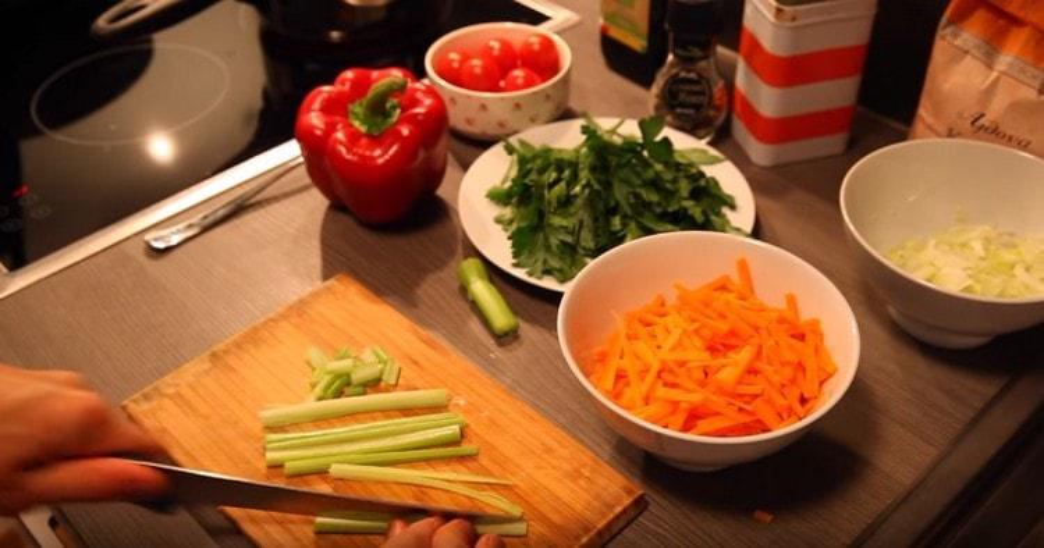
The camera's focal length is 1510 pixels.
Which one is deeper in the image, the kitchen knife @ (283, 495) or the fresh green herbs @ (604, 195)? fresh green herbs
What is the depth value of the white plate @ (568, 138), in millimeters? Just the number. 1056
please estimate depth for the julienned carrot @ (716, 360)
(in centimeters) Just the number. 83.6
